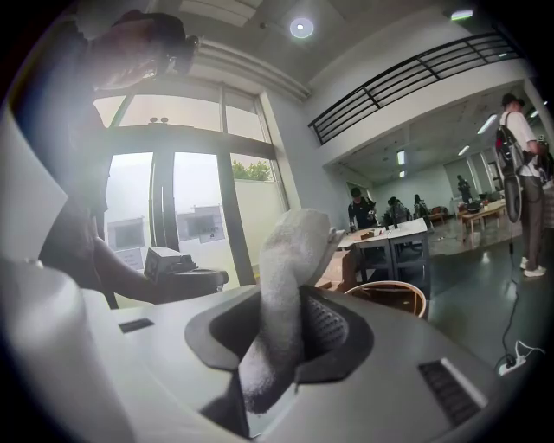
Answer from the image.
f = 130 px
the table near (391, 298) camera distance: 105.0 cm
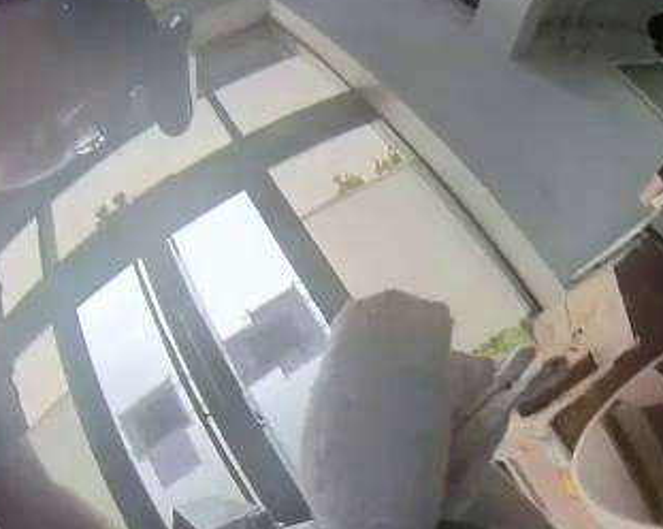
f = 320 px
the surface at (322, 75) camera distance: 282.4 cm
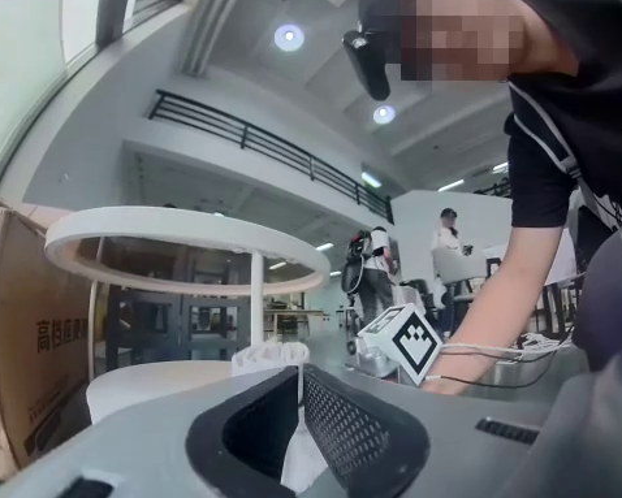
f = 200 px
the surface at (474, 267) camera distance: 107.7 cm
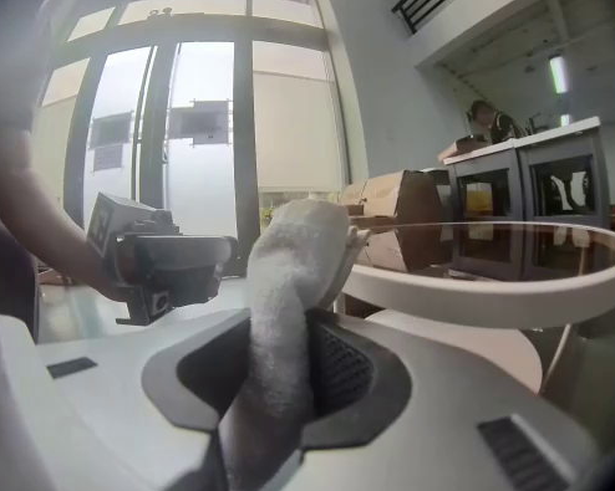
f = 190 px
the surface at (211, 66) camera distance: 114.3 cm
